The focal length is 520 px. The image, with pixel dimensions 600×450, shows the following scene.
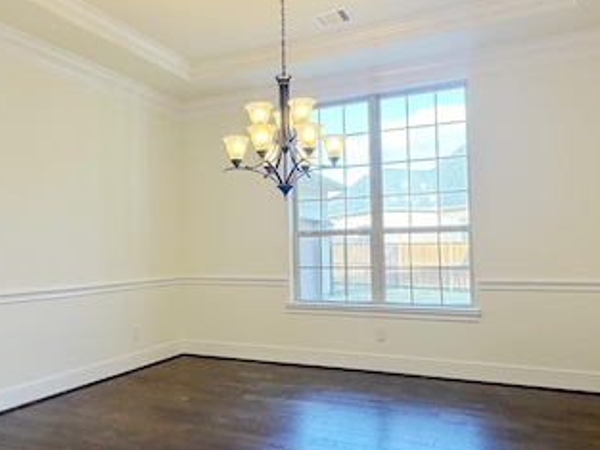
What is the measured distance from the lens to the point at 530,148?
4.24 m

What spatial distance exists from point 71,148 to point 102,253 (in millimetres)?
926

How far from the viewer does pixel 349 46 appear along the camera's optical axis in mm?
4272

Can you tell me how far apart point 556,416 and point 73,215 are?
150 inches

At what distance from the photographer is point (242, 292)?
17.2ft

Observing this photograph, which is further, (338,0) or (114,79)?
(114,79)

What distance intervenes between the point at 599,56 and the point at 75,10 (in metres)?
3.83

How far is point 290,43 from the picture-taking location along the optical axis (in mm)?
4364

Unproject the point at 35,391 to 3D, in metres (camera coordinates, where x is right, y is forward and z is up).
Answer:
(-1.96, 3.77, -1.23)

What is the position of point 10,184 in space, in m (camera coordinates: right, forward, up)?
(-2.08, 3.67, 0.29)

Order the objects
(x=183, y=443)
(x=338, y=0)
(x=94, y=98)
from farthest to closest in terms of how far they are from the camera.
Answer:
(x=94, y=98) > (x=338, y=0) > (x=183, y=443)

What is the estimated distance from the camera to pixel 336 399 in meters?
3.84

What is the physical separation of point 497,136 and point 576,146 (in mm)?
573

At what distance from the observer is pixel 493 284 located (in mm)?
4293

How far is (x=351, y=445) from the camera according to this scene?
2975 mm

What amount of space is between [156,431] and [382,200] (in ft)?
9.17

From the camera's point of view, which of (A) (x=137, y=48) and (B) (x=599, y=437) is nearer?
(B) (x=599, y=437)

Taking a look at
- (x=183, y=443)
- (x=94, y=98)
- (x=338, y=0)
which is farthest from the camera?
(x=94, y=98)

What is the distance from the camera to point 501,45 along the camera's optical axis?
425 centimetres

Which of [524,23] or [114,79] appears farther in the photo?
[114,79]

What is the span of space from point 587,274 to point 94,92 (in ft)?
13.9

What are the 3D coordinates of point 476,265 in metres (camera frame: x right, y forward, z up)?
(1.45, 4.37, -0.34)

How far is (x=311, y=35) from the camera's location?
167 inches
